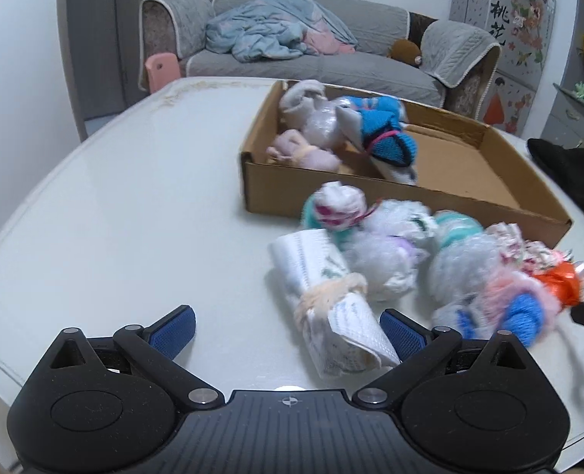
Input: Which is at less depth: the surface at (354, 414) or the pink chair at pixel (162, 71)? Reply in plain English.
Output: It's the surface at (354, 414).
Input: Which is at less depth: the shallow cardboard box at pixel (392, 194) or the surface at (290, 44)? Reply in plain English.
Output: It's the shallow cardboard box at pixel (392, 194).
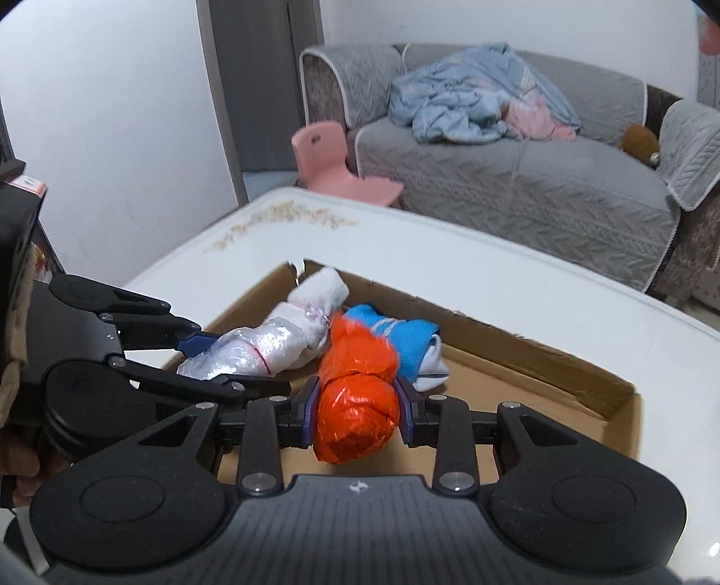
Input: Which is at less depth: the surface at (389, 150) or the surface at (154, 483)? Reply in plain English.
Output: It's the surface at (154, 483).
Input: Which is at less depth: the surface at (317, 112) or the surface at (273, 494)? Reply in plain English.
Output: It's the surface at (273, 494).
